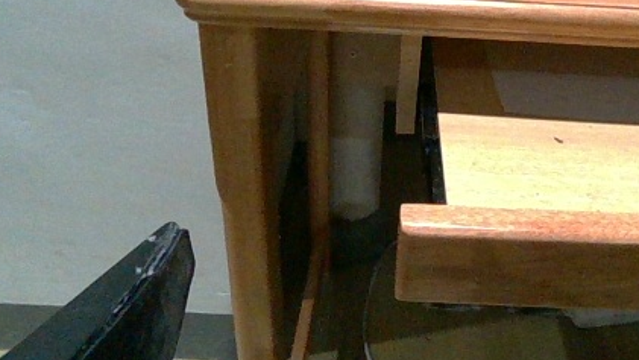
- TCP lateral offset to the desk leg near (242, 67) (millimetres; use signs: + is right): -105
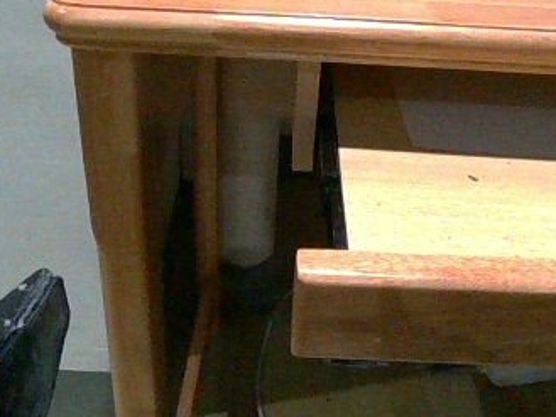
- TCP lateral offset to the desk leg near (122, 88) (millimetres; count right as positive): -104
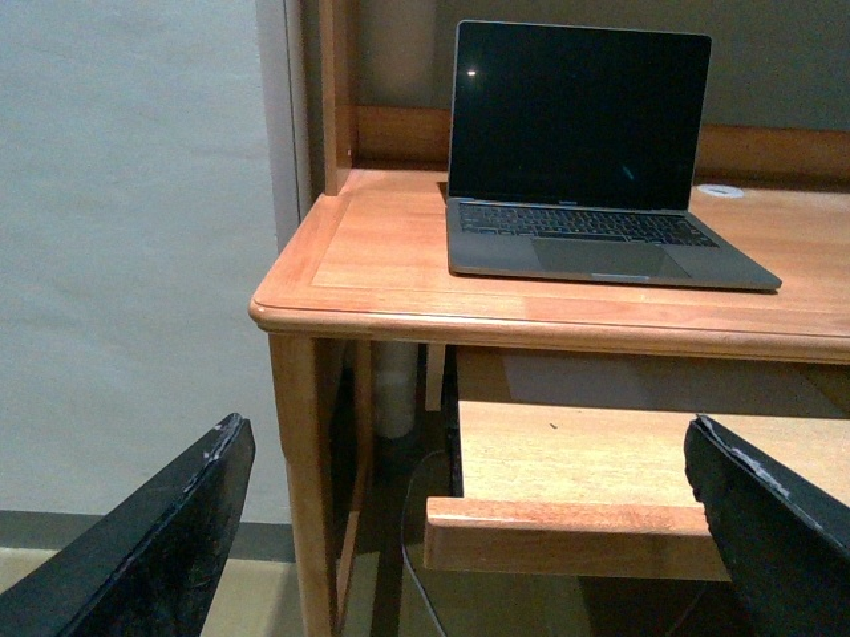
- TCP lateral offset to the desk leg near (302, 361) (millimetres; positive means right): -108
